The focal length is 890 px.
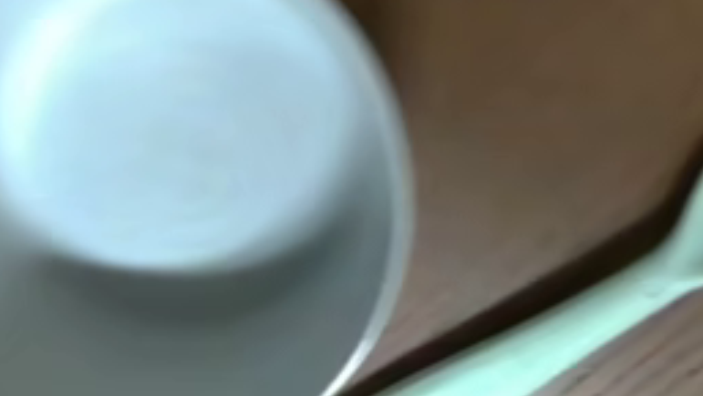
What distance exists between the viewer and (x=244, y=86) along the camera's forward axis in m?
0.220

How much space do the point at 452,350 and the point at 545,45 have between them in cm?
8.0

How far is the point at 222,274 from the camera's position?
23.1 cm

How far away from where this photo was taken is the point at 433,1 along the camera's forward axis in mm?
209

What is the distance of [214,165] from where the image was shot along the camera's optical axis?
0.225 metres

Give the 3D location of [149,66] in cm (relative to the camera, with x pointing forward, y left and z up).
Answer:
(22.2, 5.0, 3.3)

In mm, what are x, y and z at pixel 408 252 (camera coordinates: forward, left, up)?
(222, -15, -13)

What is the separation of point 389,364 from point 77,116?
101 millimetres

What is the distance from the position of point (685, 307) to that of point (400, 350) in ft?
0.235

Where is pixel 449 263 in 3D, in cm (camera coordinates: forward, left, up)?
(22.2, -2.5, -1.6)

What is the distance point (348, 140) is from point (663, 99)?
7.6 centimetres

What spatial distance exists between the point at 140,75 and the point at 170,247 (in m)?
0.045

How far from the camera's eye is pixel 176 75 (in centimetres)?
22.1

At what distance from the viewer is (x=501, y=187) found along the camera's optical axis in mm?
216

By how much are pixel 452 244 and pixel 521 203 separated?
2.0 centimetres

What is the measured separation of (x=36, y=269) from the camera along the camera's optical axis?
22.9 centimetres

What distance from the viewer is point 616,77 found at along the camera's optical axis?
0.678 ft

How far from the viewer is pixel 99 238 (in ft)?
0.767
